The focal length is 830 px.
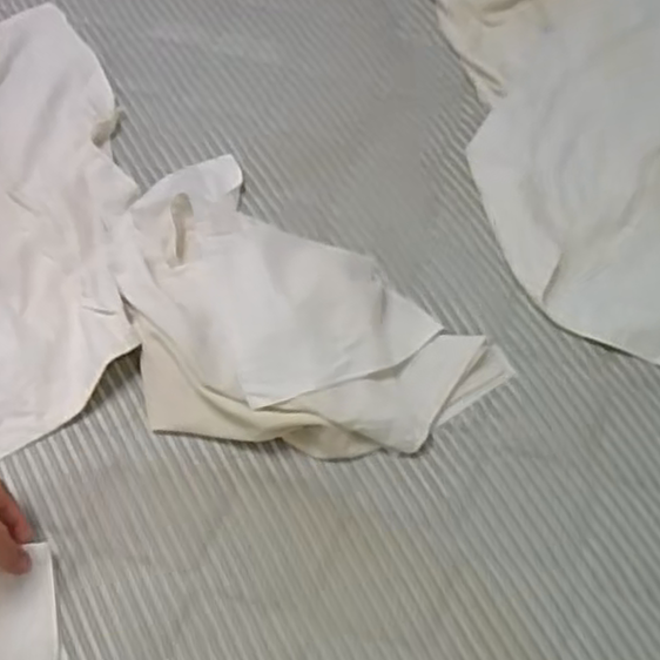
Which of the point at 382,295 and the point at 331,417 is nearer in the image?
the point at 331,417

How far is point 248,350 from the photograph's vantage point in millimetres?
739

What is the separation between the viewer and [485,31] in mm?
1029

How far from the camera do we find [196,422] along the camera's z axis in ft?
2.411

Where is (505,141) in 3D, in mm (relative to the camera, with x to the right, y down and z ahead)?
(194, -209, 929)

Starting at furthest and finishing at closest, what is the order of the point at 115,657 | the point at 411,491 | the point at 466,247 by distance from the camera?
the point at 466,247 → the point at 411,491 → the point at 115,657

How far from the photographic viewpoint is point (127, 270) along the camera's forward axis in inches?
31.19

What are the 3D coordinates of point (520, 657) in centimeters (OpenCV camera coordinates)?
(15.8, 27.2, 69.9)

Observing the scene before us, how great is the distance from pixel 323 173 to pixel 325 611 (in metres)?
0.462

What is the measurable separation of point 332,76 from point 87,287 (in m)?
0.407

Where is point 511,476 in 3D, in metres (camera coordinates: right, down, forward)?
(0.167, 0.135, 0.774)

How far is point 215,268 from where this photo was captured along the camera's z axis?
2.510 ft

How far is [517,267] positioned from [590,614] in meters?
0.342

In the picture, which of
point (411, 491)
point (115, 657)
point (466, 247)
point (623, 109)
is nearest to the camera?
point (115, 657)

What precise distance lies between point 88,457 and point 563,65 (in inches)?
27.79

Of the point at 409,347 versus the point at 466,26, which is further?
the point at 466,26

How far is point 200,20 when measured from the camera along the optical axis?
99.5cm

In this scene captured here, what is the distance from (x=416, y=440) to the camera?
0.753 meters

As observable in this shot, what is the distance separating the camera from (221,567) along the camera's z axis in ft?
2.361

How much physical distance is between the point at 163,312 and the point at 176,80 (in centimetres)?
35.6

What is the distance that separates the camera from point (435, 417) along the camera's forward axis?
78.2 cm

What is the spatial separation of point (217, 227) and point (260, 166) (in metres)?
0.159

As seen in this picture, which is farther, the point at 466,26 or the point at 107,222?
the point at 466,26
